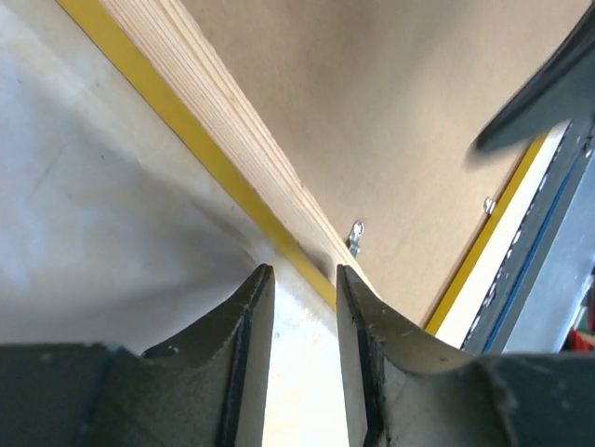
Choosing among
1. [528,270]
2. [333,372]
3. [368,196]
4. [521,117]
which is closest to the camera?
[521,117]

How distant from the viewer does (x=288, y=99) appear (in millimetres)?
134

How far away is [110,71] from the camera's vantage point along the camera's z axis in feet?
0.32

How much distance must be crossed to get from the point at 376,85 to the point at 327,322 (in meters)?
0.11

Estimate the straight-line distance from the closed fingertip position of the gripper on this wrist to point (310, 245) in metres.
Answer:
0.01

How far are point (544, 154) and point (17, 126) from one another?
15.91 inches

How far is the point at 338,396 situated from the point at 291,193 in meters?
0.15

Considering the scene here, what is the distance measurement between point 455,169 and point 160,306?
0.18m

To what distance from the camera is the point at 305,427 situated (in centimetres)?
20.9

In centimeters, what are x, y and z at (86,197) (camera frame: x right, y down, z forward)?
(-5.4, -0.7, 10.3)

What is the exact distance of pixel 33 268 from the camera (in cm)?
9.9

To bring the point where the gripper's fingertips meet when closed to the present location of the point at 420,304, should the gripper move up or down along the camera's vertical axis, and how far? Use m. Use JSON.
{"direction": "down", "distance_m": 0.031}

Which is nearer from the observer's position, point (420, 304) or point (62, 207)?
point (62, 207)

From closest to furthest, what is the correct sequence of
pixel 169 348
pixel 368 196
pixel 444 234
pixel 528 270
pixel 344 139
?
pixel 169 348
pixel 344 139
pixel 368 196
pixel 444 234
pixel 528 270

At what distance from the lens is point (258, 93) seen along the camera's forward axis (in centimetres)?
12.5

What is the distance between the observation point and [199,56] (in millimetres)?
97

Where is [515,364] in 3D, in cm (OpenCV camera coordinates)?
(1.8, 1.2, 3.2)

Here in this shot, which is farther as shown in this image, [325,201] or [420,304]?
[420,304]

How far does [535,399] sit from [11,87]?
10.6 centimetres

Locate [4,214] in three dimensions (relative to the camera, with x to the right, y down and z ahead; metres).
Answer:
(-0.066, -0.002, 0.091)

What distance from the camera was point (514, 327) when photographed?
0.45 m

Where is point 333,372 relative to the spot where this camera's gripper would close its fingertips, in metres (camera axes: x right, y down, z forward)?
(0.016, 0.059, 0.063)

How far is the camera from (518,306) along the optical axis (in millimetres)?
432

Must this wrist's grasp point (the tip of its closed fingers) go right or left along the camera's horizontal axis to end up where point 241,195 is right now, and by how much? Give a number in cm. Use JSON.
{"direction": "left", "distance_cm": 2.2}

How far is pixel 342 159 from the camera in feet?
0.53

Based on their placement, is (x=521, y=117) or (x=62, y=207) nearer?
(x=62, y=207)
